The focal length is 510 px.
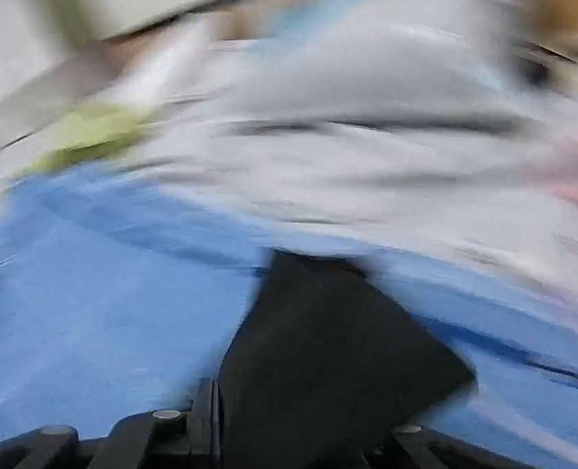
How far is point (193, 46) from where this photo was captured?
2.811ft

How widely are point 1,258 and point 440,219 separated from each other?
0.472 metres

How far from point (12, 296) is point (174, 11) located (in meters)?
0.824

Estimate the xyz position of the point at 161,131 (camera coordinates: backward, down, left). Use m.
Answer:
(-0.723, -0.151, 0.182)

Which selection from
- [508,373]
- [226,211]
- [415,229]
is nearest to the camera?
[508,373]

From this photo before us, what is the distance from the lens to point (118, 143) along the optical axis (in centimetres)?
71.2

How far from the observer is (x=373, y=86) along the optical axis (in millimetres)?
413

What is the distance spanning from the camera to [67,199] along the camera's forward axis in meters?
0.573

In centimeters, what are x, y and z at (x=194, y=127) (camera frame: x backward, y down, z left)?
(-65.3, -14.0, 12.1)

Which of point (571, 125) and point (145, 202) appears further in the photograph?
point (145, 202)

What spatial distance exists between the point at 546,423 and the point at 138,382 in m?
0.221

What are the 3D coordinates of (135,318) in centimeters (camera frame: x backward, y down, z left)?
(-34.5, 5.8, 10.7)

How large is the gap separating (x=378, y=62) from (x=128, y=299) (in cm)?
27.2

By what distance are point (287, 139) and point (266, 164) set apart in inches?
1.87

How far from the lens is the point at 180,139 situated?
621mm

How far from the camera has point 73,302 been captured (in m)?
0.410

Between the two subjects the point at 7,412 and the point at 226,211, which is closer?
the point at 7,412

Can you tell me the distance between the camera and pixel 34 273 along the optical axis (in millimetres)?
484

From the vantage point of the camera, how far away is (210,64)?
0.840 meters

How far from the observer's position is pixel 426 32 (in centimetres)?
36.8

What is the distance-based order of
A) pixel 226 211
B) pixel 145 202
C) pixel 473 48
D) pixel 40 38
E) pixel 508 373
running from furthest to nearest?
1. pixel 40 38
2. pixel 145 202
3. pixel 226 211
4. pixel 473 48
5. pixel 508 373

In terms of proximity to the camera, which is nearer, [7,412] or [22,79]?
[7,412]

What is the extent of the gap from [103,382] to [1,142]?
1441 millimetres
